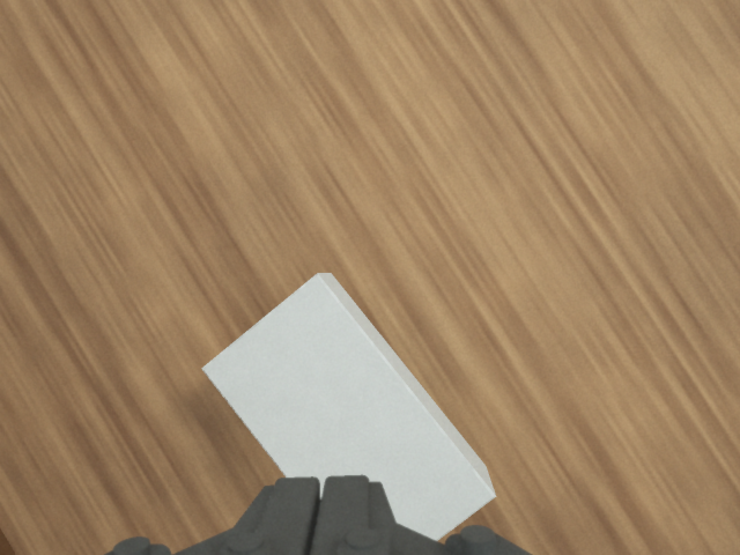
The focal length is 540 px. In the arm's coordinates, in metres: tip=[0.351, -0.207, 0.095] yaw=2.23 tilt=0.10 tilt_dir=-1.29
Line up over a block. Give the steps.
Block: pixel (348, 408)
Going straight down, the gripper lands at: (363, 428)
Gap right in the picture ≈ -0.004 m
Gap up in the picture ≈ 0.006 m
Picture right, in the arm's axes = (cos(yaw), sin(yaw)) = (cos(2.23), sin(2.23)) = (-0.612, 0.790)
Picture up, in the arm's axes = (-sin(yaw), cos(yaw)) = (-0.790, -0.612)
Move = gap right * picture right + gap up * picture up = -0.004 * (-0.612, 0.790) + 0.006 * (-0.790, -0.612) = (-0.002, -0.007) m
Target = tip + move = (0.351, -0.207) + (-0.002, -0.007) = (0.349, -0.214) m
Distance to move = sqrt((-0.002)^2 + (-0.007)^2) = 0.007 m
Already lined up (within 0.02 m)? 0.007 < 0.02, so yes
